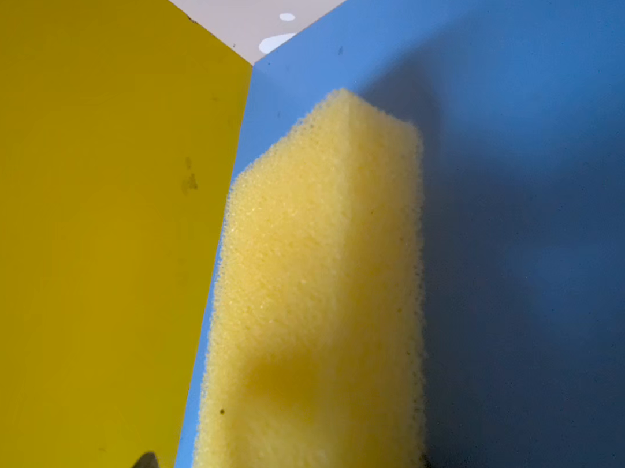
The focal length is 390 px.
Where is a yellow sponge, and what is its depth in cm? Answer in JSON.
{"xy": [316, 279], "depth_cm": 9.5}
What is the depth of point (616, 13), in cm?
9.2
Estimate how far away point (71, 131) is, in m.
0.154
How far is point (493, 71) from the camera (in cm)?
11.1
